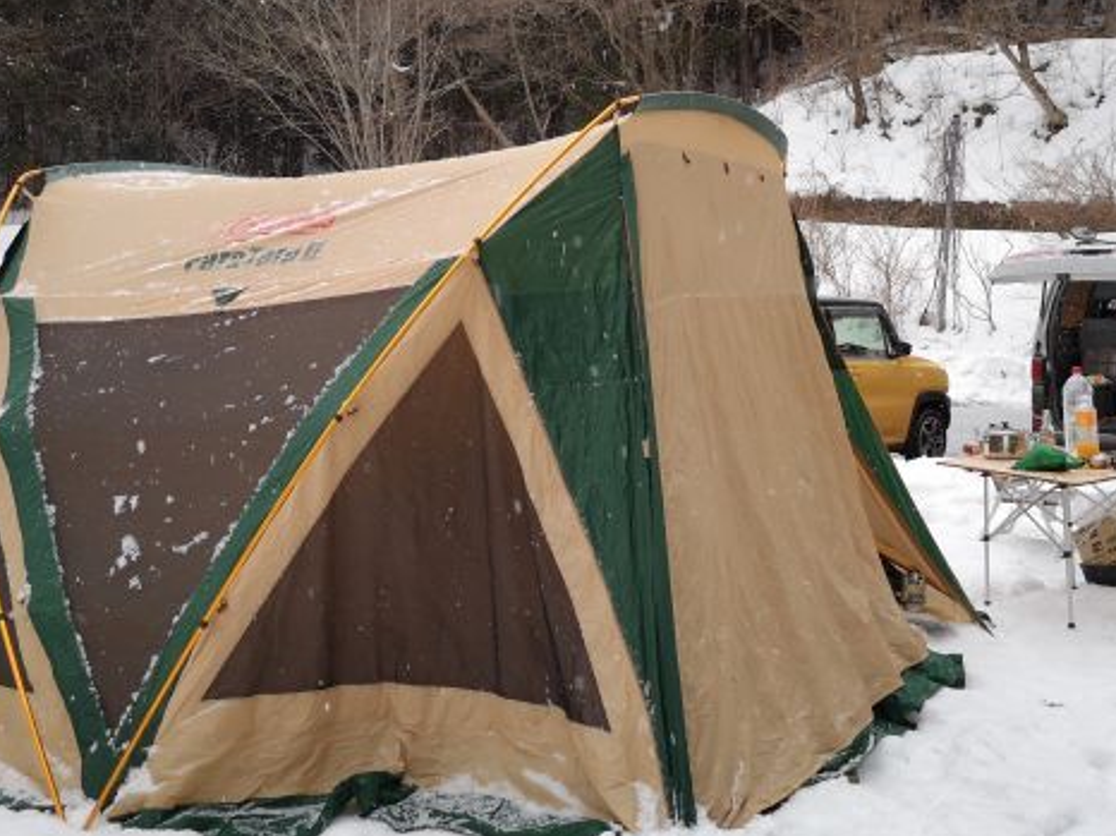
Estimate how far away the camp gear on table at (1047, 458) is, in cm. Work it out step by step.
Edge pixels: (1014, 463), (1081, 463)
True size ≈ 33.3 cm
Apparent size = 1081 − 1014 = 67 px
Focal length ≈ 1180 px
Depth = focal length × true size ÷ apparent size = 1180 × 33.3 ÷ 67 = 586.5 cm
